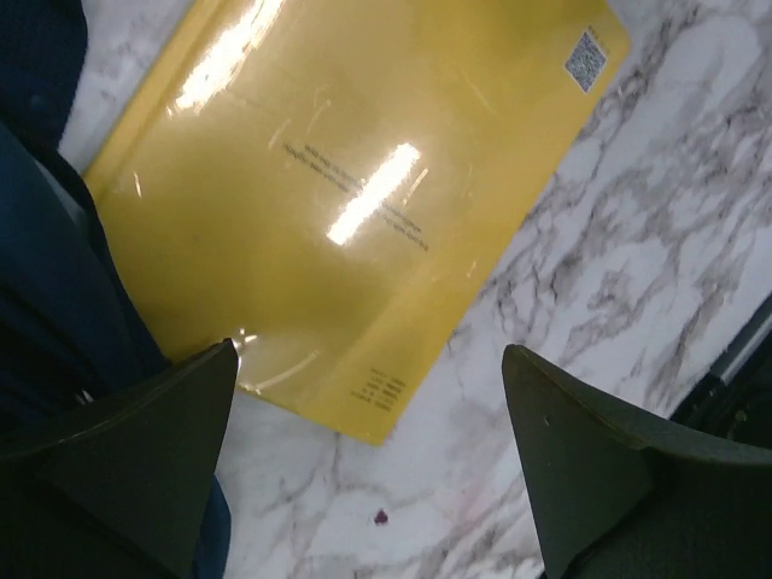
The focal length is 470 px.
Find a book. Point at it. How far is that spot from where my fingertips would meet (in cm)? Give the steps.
Where the fingertips would meet: at (368, 355), depth: about 14.9 cm
Book: at (362, 169), depth: about 17.5 cm
Forward = object depth - fingertip depth = 17.5 - 14.9 = 2.6 cm
Right of the fingertips: about -0.3 cm
Down from the fingertips: about -6.5 cm
Straight-line distance = sqrt(forward^2 + right^2 + down^2) = sqrt(2.6^2 + (-0.3)^2 + (-6.5)^2) = 7.0 cm
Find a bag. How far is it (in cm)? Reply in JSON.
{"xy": [48, 290], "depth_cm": 11.4}
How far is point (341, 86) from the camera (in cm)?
16.4
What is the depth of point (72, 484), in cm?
7.2
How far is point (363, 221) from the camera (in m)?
0.180
